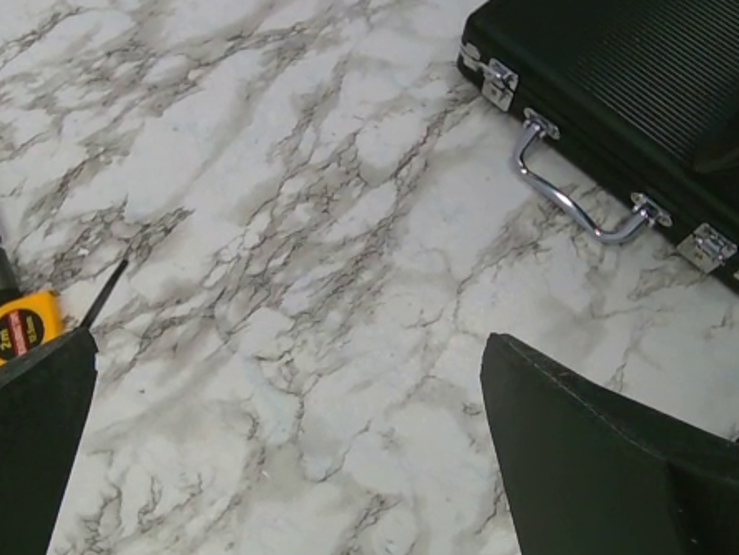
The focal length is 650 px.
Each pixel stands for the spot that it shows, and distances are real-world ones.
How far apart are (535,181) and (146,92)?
1.112 feet

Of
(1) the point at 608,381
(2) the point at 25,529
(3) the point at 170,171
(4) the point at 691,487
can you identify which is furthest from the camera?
(3) the point at 170,171

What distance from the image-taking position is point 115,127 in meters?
0.54

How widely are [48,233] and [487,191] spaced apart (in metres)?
0.35

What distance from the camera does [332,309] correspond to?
1.589 ft

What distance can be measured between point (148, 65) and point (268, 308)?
25.9 centimetres

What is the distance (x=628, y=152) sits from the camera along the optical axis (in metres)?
0.48

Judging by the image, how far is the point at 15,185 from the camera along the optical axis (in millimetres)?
515

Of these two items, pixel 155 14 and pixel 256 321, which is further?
pixel 155 14

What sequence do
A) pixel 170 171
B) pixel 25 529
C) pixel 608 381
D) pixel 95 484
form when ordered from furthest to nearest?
pixel 170 171, pixel 608 381, pixel 95 484, pixel 25 529

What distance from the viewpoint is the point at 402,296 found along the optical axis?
1.609ft

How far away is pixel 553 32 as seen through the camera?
50.8cm

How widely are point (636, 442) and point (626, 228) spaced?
1.490 ft

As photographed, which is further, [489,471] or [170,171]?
[170,171]

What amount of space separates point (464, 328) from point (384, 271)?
0.07 m

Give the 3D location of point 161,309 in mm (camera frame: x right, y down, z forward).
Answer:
(-157, 24, 479)

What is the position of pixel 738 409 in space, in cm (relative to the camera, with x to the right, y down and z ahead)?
(25.3, 9.1, 46.8)

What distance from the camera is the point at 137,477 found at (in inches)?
17.04

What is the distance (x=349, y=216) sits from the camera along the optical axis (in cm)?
51.4

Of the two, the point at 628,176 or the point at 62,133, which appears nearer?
the point at 628,176

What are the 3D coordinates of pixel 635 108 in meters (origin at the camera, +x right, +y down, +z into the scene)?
(0.191, -0.122, 0.484)

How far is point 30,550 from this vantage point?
114mm

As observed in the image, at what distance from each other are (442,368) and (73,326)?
10.82 inches
